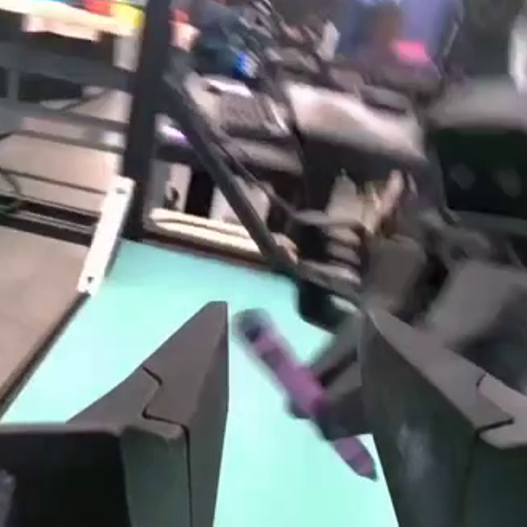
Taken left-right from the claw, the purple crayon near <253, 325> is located 1.0 centimetres to the left.
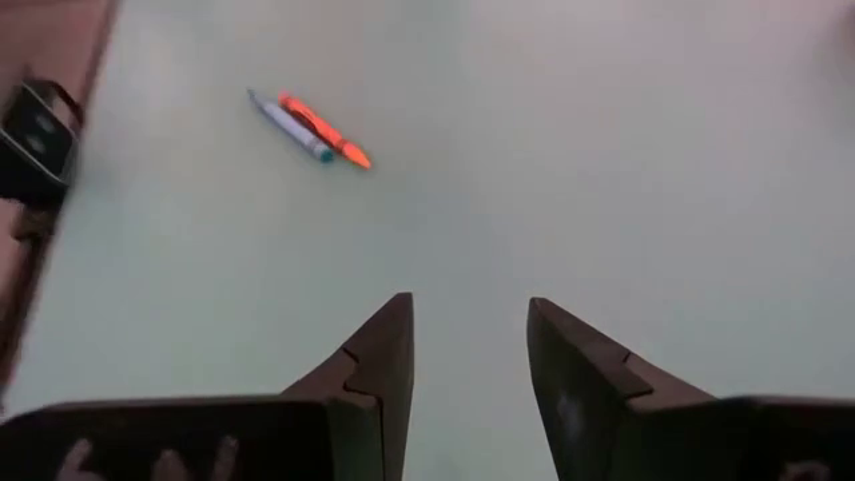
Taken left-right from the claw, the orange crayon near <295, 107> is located 9.8 centimetres to the left.
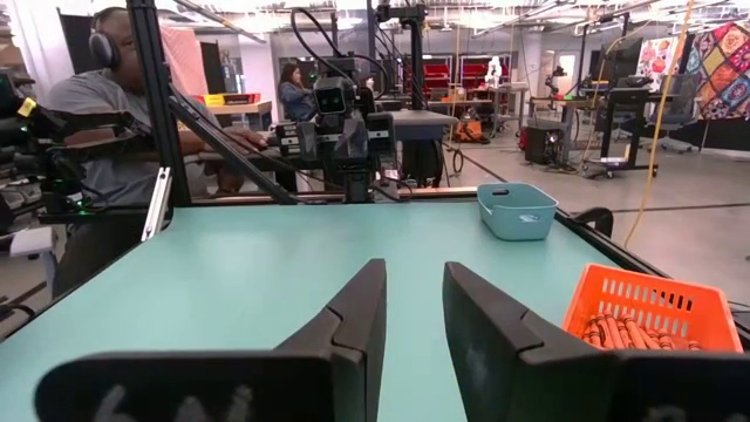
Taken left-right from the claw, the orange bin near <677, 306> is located 28.1 centimetres to the right.
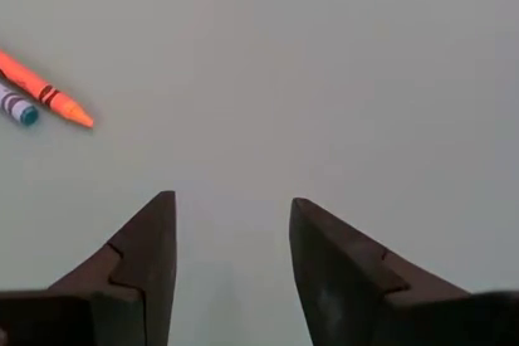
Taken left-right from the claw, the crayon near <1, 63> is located 9.7 centimetres to the left.
